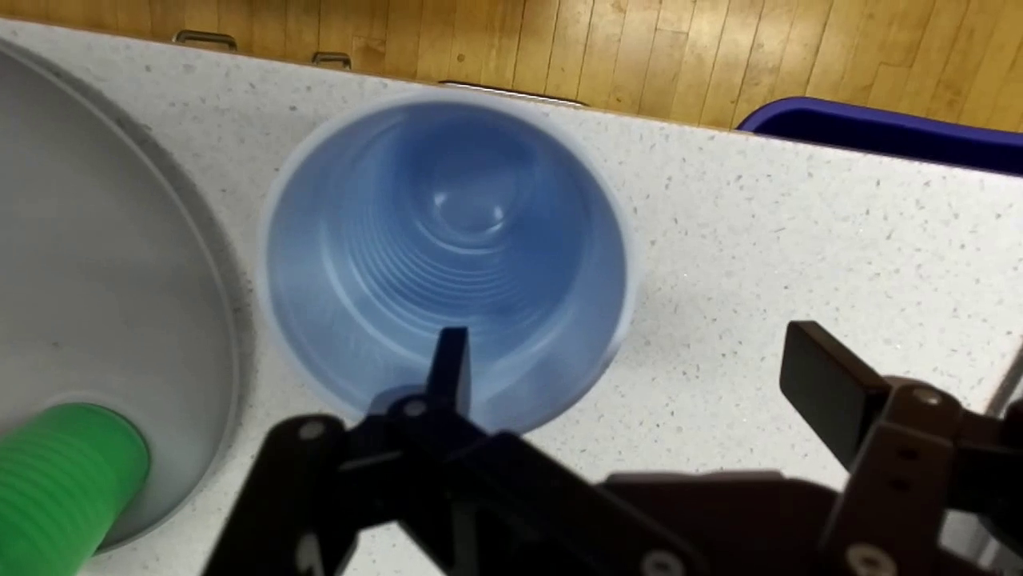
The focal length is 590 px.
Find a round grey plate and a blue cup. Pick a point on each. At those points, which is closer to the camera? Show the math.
Round grey plate: pixel (115, 321), depth ≈ 26.8 cm
Blue cup: pixel (445, 222), depth ≈ 23.1 cm
Comparison: 23.1 < 26.8
Closer: blue cup
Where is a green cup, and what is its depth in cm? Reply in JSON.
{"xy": [73, 454], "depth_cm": 25.3}
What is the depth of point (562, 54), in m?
1.060
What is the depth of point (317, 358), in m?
0.163
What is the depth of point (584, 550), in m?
0.072
